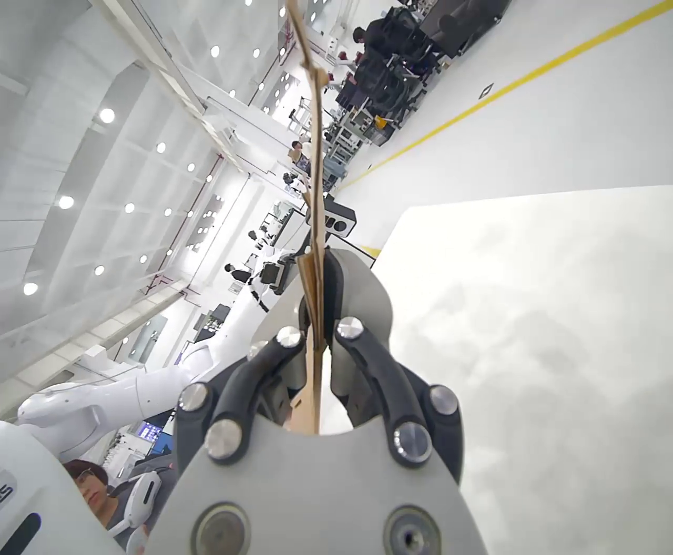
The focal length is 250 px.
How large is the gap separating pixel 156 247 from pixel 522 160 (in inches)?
311.13

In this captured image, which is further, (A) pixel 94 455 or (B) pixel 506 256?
(A) pixel 94 455

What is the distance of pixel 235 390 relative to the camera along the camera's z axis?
0.07m

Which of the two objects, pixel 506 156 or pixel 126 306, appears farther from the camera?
pixel 126 306

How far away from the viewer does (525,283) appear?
0.996 ft

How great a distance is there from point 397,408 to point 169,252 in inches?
323.87

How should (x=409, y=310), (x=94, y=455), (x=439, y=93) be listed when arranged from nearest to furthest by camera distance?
(x=409, y=310), (x=439, y=93), (x=94, y=455)

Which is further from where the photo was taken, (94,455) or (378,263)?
(94,455)

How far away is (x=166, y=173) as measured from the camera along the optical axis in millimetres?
5686

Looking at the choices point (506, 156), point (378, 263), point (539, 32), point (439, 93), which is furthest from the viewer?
point (439, 93)

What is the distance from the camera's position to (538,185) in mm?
1095

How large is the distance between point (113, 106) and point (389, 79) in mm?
4445

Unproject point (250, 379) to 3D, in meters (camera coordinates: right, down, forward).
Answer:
(-0.022, 0.032, 0.069)

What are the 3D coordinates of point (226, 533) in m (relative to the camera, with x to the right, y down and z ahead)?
(-0.020, 0.052, 0.044)

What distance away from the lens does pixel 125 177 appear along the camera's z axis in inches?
188.83

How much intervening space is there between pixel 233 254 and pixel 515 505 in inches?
283.14

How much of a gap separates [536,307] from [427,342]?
0.562 feet

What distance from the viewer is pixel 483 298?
35.1 cm

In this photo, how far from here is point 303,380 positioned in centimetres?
8.6

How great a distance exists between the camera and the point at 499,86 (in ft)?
5.95

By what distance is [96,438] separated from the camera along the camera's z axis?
0.45 m

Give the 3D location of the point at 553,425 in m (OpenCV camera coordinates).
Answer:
(0.210, 0.149, 0.209)

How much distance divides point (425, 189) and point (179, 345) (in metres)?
6.63
